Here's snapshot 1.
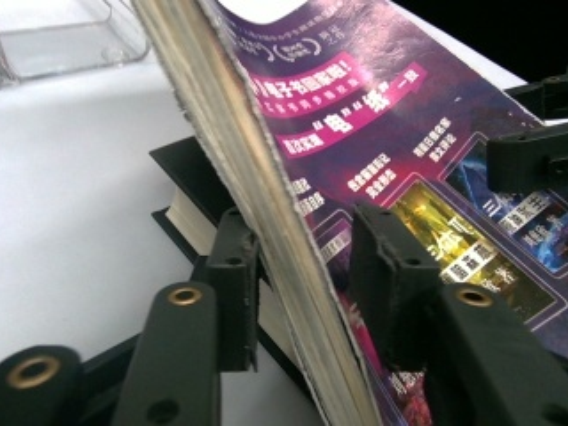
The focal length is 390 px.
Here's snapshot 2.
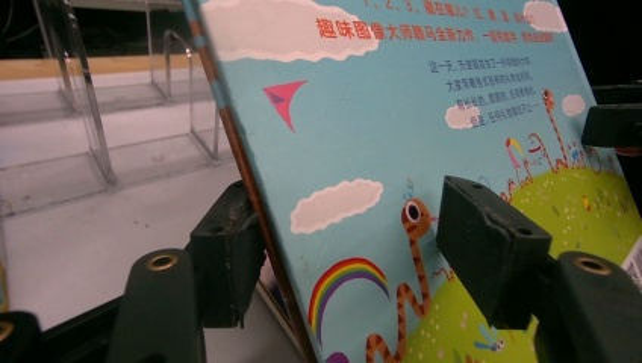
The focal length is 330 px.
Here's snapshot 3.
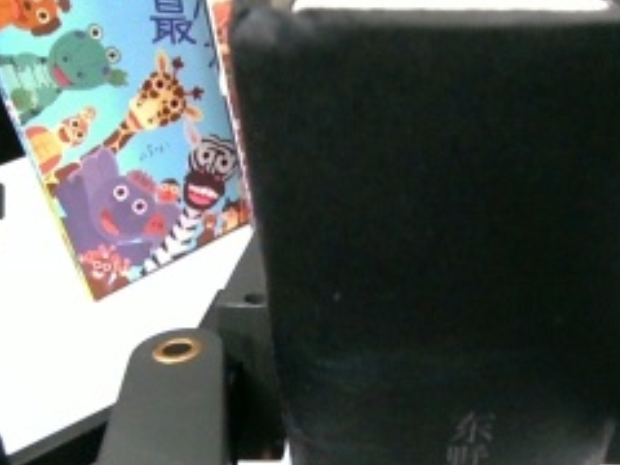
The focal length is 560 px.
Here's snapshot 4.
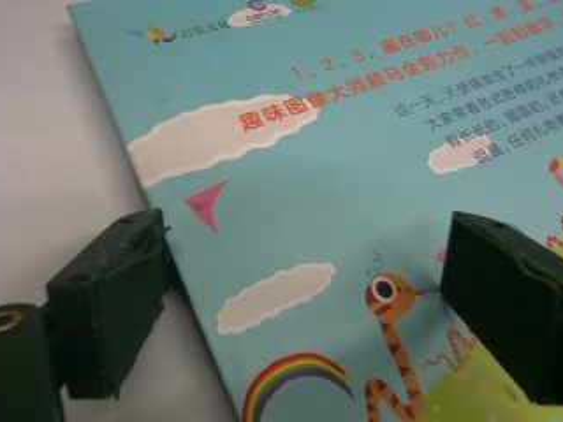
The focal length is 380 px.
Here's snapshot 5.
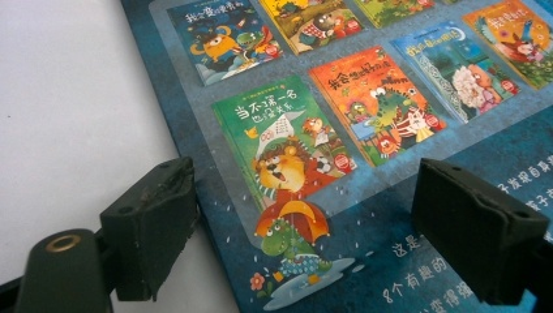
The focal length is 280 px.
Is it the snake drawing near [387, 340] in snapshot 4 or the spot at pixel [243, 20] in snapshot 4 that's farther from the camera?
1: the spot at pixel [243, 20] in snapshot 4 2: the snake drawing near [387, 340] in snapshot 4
1: the spot at pixel [243, 20] in snapshot 4
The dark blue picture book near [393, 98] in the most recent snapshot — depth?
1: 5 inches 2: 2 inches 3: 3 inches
1: 5 inches
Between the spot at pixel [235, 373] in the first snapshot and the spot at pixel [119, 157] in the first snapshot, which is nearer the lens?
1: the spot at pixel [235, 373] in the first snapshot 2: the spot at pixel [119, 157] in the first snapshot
1: the spot at pixel [235, 373] in the first snapshot
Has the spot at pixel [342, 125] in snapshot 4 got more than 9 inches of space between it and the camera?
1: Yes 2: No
2: No
